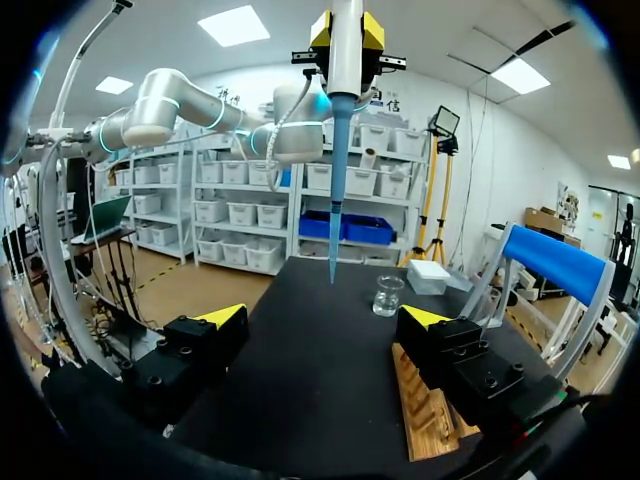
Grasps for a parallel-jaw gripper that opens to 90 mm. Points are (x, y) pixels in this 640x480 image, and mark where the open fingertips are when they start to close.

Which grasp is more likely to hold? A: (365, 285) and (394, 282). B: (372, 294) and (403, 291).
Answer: B

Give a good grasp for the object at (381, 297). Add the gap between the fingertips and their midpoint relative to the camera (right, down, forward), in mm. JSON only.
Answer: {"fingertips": [[371, 289], [405, 296]], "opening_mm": 83, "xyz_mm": [150, 137, 469]}

